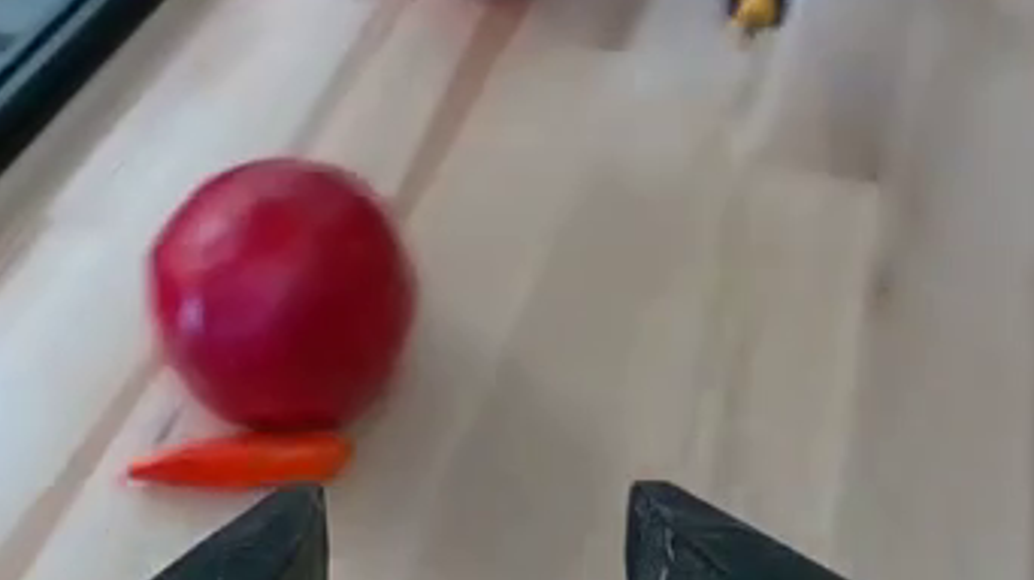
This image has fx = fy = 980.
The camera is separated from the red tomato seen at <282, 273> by 9 inches.
